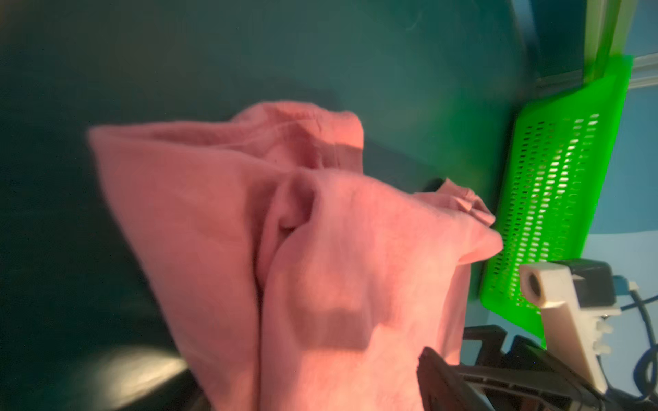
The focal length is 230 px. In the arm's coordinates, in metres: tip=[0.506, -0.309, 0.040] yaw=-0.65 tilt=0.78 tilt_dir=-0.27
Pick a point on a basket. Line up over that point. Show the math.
Basket: pixel (565, 127)
Going straight down, the gripper lands at: (323, 348)
Offset right in the image ≈ 0.374 m
Offset up in the image ≈ 0.111 m
Image right, in the arm's axes = (cos(yaw), sin(yaw)) = (cos(-0.65), sin(-0.65)) = (0.796, -0.605)
Image up, in the arm's axes = (-sin(yaw), cos(yaw)) = (0.605, 0.796)
Move = offset right · image right + offset up · image up = 0.374 · (0.796, -0.605) + 0.111 · (0.605, 0.796) = (0.365, -0.138) m
Target = tip + move = (0.506, -0.309) + (0.365, -0.138) = (0.871, -0.447) m
Length of the move = √(0.365² + (-0.138)²) = 0.390 m
Already lined up (within 0.02 m)? 0.390 ≥ 0.02, so no
